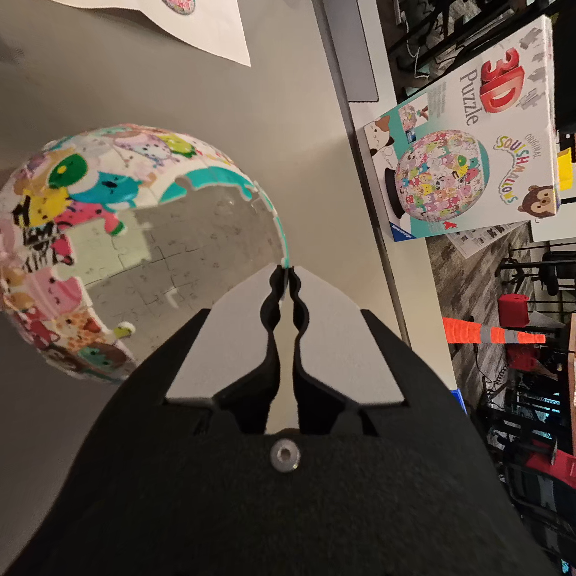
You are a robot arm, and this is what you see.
The distance from the camera to the spot at pixel x=286, y=52 is 28.0 cm.
Of the spot at pixel x=267, y=177 and the spot at pixel x=209, y=179, the one farther from the camera is the spot at pixel x=267, y=177.
Comparing how far the spot at pixel x=450, y=172 and the spot at pixel x=483, y=385 are from the camera, the nearer is the spot at pixel x=450, y=172.
The camera sees the spot at pixel x=241, y=185 at a depth of 10.5 cm.
In this image, the depth of the spot at pixel x=191, y=133 is roughly 21.2 cm.
